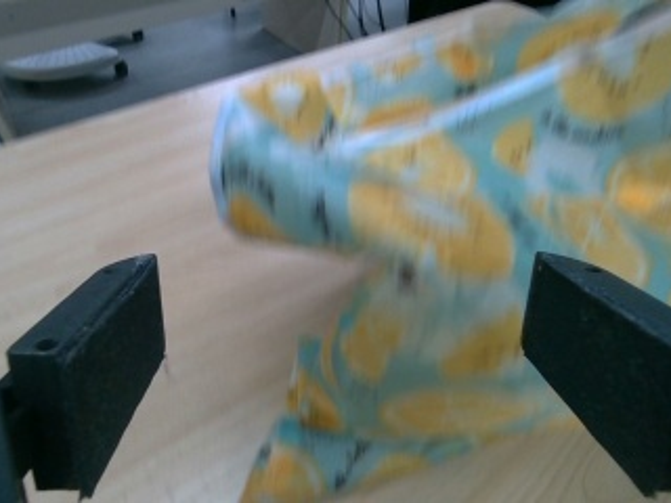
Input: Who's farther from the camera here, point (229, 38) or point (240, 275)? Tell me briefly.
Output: Looks like point (229, 38).
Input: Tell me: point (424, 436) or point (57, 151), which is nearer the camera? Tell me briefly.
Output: Point (424, 436), I think.
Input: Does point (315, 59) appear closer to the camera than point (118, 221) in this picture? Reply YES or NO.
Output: NO
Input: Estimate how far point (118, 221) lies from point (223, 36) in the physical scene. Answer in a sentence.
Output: My estimate is 1837mm.
